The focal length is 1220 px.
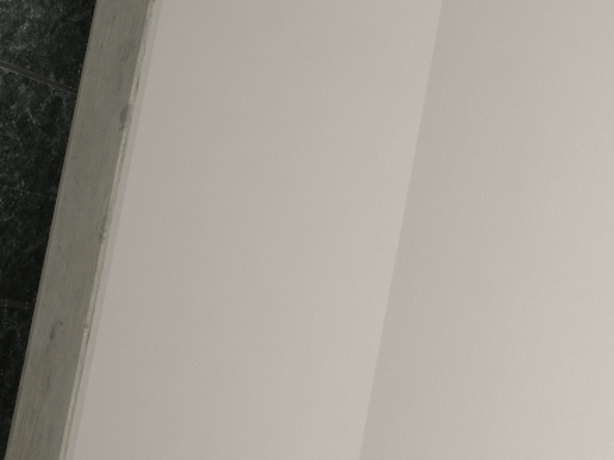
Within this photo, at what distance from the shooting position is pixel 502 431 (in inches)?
96.8

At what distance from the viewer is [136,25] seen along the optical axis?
3.09 meters

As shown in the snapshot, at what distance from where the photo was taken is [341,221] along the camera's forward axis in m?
2.76

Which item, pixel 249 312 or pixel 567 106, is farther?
pixel 249 312

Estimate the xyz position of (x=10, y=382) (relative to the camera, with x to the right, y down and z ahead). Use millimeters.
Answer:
(-1484, 773, 6386)

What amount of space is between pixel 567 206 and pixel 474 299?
0.92 ft

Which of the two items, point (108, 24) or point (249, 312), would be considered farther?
point (108, 24)

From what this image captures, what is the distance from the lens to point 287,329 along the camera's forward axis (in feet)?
9.15

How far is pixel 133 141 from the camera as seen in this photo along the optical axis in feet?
10.0

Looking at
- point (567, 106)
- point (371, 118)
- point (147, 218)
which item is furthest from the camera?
point (147, 218)

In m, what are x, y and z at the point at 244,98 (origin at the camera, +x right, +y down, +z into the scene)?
(-0.14, -0.31, 2.93)

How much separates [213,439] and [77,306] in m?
0.50

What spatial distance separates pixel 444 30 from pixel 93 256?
1.03m

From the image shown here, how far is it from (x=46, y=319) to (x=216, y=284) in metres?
0.50

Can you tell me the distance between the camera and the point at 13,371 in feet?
21.0

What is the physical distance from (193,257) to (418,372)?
2.12ft

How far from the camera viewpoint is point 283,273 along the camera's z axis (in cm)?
281

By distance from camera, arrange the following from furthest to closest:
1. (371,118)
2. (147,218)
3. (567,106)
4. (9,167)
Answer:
(9,167)
(147,218)
(371,118)
(567,106)

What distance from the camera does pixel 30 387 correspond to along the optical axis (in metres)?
3.12

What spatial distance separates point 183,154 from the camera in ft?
9.79

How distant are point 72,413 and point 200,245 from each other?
523mm

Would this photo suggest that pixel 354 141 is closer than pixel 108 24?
Yes

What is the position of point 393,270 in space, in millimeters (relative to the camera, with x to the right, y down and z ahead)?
(192, 89, 2685)
